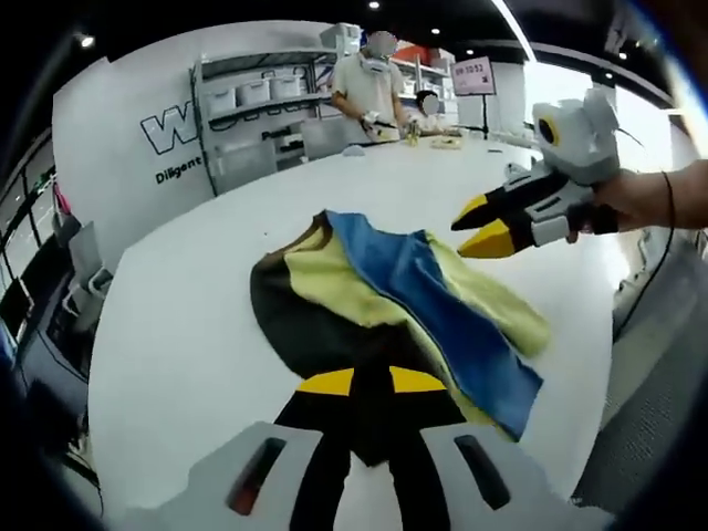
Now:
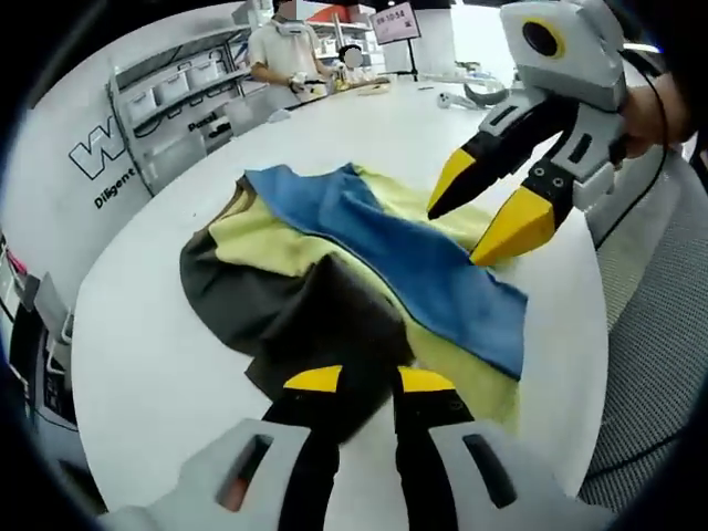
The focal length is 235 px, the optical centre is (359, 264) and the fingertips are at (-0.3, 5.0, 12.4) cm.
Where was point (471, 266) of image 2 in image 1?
[506, 351]
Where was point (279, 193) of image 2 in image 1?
[355, 242]
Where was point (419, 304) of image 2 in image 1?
[462, 374]
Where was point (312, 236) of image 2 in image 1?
[385, 298]
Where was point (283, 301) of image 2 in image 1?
[354, 349]
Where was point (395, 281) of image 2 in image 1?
[449, 354]
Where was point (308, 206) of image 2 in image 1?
[381, 264]
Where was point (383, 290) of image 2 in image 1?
[439, 361]
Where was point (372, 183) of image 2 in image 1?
[439, 254]
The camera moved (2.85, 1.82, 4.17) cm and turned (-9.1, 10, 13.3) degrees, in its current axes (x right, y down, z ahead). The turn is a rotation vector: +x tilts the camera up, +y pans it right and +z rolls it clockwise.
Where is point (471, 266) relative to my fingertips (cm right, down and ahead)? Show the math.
In image 1: (506, 351)
Lens distortion: too large to triangulate
Depth ~ 14.3 cm
Right of the camera ~ 7.4 cm
Down from the camera ~ 0.1 cm
From the fingertips = (right, down, depth) - fingertips = (7.4, 0.1, 14.3) - (-0.3, 5.0, 12.4) = (7.7, -4.9, 1.9) cm
Between the fingers? no
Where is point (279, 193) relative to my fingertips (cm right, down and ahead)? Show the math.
In image 1: (355, 242)
Lens distortion: too large to triangulate
Depth ~ 27.9 cm
Right of the camera ~ -10.3 cm
Down from the camera ~ -9.2 cm
From the fingertips = (right, down, depth) - fingertips = (-10.3, -9.2, 27.9) - (-0.3, 5.0, 12.4) = (-10.0, -14.2, 15.5) cm
Between the fingers? no
